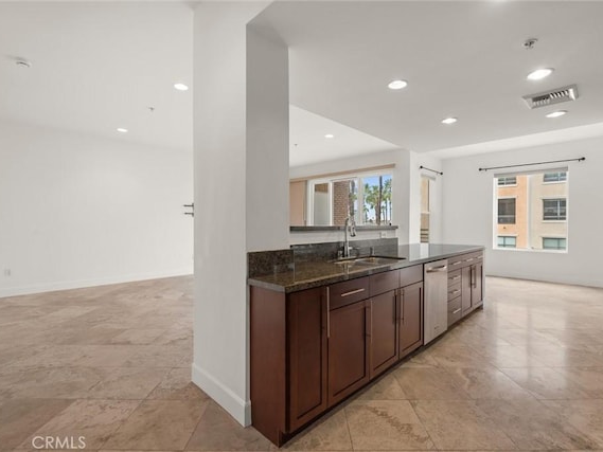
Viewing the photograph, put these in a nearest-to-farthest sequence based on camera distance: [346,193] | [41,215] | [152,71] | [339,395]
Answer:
[339,395] → [152,71] → [41,215] → [346,193]

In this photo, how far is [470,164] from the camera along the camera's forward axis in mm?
6855

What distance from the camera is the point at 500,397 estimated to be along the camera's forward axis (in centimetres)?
207

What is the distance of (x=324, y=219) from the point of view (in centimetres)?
849

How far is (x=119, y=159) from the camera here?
19.4ft

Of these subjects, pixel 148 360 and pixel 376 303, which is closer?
pixel 376 303

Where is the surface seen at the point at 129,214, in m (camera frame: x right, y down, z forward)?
(-3.43, -0.23, 6.06)

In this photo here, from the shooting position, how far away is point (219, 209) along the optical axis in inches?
80.4

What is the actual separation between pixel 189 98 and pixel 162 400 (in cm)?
335

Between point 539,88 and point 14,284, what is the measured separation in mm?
7548

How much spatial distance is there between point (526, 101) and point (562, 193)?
399cm

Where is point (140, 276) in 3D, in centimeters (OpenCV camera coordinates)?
(-329, 104, 618)

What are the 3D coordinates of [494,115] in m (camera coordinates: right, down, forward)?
(2.33, -1.33, 3.56)

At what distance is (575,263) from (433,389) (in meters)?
5.41

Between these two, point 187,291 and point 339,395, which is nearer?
point 339,395

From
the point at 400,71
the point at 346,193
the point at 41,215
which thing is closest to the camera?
the point at 400,71

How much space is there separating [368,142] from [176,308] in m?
4.50

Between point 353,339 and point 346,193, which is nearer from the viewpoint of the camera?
point 353,339

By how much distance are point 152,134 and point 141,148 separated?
36.2 inches

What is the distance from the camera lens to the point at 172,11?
2214mm

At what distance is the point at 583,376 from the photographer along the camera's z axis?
7.69 ft

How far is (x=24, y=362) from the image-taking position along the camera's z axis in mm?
2631

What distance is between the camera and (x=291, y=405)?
63.6 inches
